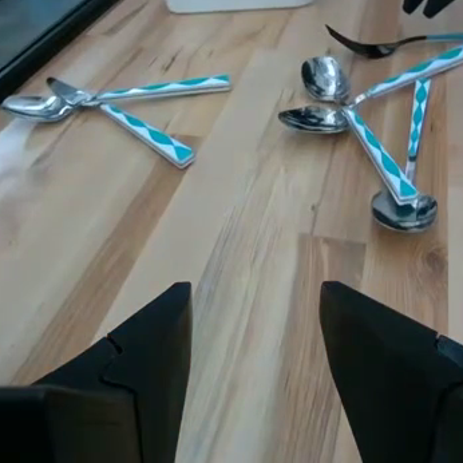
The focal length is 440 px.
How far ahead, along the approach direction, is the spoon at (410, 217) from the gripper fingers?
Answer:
~13.3 centimeters.
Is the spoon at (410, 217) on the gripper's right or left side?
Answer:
Right.
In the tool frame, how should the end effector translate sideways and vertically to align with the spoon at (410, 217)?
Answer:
Right by 9.7 centimeters, then down by 2.2 centimeters.
